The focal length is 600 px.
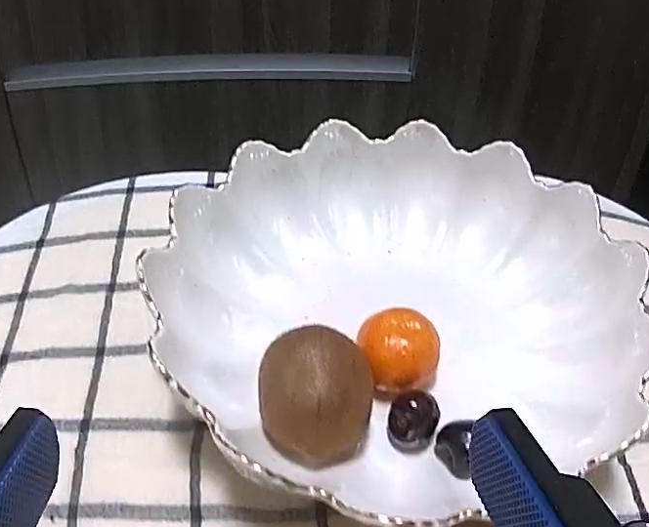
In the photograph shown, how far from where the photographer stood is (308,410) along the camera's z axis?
26.5cm

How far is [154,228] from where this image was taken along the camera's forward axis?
1.403 feet

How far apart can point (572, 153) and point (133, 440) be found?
2.763 feet

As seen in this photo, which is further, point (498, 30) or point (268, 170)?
point (498, 30)

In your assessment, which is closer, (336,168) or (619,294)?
(619,294)

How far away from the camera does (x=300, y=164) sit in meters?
0.402

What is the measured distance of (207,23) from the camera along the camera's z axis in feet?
2.436

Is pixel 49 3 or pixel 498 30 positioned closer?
pixel 49 3

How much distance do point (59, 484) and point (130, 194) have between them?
0.831 feet

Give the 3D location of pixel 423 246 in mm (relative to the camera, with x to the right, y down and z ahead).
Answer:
(69, -12, 413)

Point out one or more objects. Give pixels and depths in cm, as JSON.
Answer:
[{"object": "brown kiwi", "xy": [316, 392], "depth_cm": 26.8}, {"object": "white scalloped bowl", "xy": [426, 226], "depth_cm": 41.6}, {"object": "small bench", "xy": [37, 372], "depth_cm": 32.3}, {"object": "checked cloth", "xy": [96, 332], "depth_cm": 35.1}, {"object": "orange", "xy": [400, 347], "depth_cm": 30.6}]

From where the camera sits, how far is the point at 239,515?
0.272m

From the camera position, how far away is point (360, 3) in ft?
2.425

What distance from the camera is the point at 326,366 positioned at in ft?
0.901

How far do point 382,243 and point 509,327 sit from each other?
0.105 metres

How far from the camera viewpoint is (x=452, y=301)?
15.12 inches

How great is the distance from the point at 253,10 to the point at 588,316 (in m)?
0.593

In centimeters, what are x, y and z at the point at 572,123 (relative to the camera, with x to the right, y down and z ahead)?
(39.4, -21.7, 87.4)
